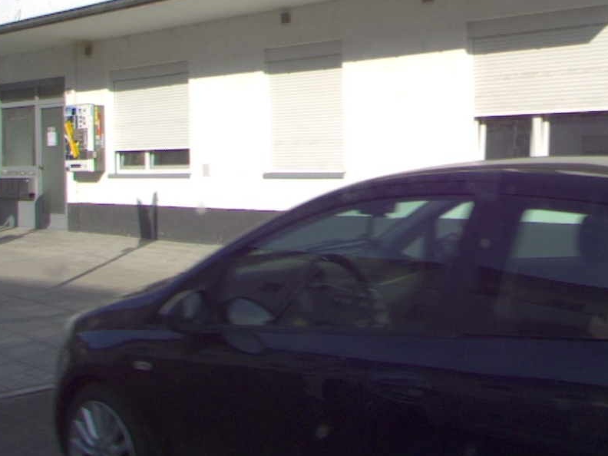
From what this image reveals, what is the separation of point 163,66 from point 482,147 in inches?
219

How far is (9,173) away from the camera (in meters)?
14.8

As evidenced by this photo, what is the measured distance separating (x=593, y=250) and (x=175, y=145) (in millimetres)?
9469

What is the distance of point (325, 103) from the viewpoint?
376 inches

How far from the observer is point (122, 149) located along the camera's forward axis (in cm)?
1254

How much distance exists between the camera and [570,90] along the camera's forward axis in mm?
7268

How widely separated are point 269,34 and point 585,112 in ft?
15.0

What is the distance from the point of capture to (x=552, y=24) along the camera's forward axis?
732cm

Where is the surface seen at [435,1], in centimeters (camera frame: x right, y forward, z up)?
(147, 817, 243)

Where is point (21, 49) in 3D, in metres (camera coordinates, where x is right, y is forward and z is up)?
(-4.80, 13.88, 3.00)

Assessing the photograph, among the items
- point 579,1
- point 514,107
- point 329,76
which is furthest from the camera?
point 329,76

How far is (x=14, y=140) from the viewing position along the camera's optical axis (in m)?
14.5

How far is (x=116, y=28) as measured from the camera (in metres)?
11.5

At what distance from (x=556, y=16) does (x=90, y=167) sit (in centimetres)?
795

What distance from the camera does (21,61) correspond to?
1418 cm

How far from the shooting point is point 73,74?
13.1 m

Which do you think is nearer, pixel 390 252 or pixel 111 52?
pixel 390 252

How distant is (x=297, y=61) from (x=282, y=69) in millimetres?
278

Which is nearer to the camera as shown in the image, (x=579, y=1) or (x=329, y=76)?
(x=579, y=1)

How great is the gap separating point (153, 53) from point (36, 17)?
163 cm

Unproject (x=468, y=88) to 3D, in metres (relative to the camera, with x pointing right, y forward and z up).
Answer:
(1.81, 8.06, 1.47)

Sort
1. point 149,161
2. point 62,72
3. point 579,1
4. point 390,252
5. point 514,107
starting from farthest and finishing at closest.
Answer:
point 62,72 → point 149,161 → point 514,107 → point 579,1 → point 390,252
